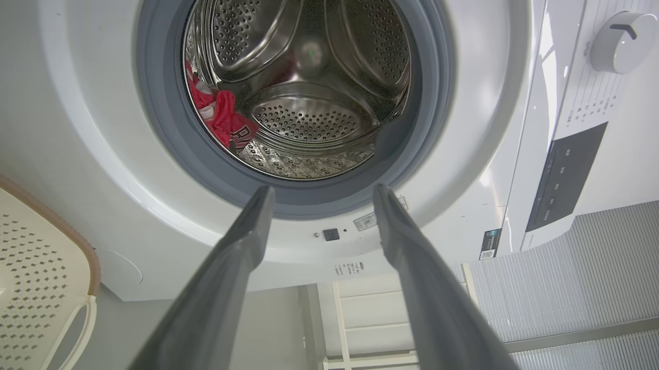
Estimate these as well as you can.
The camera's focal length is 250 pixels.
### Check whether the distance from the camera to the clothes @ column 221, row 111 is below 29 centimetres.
no

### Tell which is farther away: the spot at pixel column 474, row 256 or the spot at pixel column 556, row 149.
the spot at pixel column 474, row 256

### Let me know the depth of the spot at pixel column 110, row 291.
48.5 centimetres

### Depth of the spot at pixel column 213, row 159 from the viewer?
36.0 centimetres

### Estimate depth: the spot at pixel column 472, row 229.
35.0 centimetres

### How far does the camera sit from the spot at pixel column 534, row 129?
27.6 centimetres

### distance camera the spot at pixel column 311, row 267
40.6 centimetres

